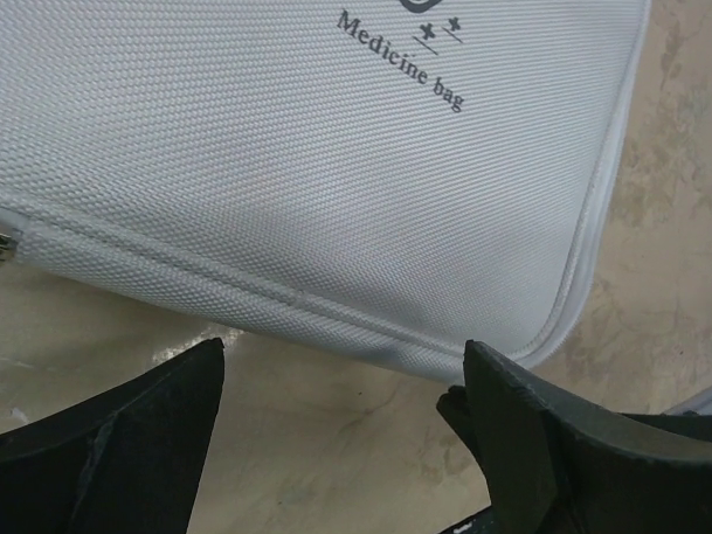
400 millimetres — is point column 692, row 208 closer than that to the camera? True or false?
false
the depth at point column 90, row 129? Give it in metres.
Point column 90, row 129 sits about 0.104 metres away.
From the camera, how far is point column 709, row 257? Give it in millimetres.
That's 541 millimetres.
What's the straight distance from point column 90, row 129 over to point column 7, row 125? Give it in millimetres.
The distance is about 15 millimetres.
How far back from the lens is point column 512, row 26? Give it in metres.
Somewhere near 0.173 metres.
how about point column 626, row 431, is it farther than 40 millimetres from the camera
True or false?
true
